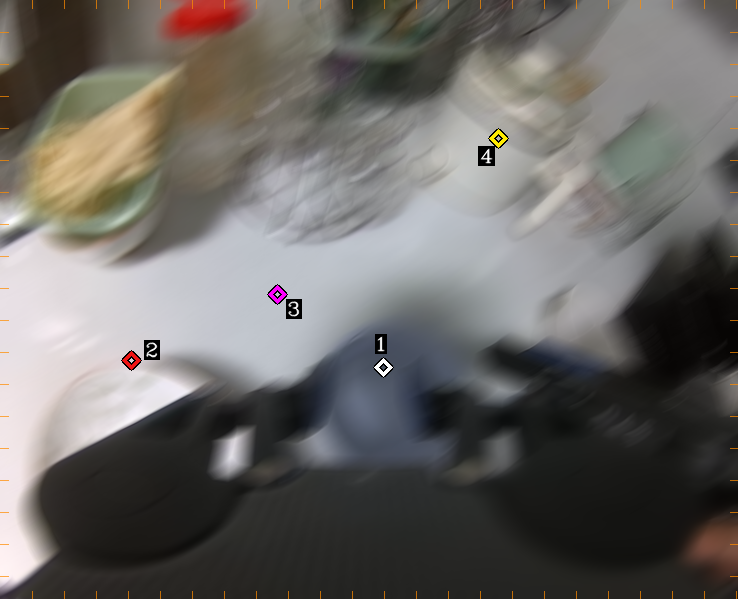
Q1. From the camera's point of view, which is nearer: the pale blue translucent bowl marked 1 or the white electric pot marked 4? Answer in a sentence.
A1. Of the pale blue translucent bowl marked 1 and the white electric pot marked 4, the camera is closer to the pale blue translucent bowl.

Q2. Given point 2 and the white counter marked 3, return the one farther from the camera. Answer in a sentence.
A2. Of the pair point 2 and the white counter marked 3, the one farther out is the white counter marked 3.

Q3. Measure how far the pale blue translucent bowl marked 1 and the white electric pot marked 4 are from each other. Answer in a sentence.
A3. A straight line from the pale blue translucent bowl marked 1 to the white electric pot marked 4 would be 27.8 centimetres long.

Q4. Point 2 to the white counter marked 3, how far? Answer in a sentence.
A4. In the real scene, point 2 and the white counter marked 3 are separated by 14.6 centimetres, point to point.

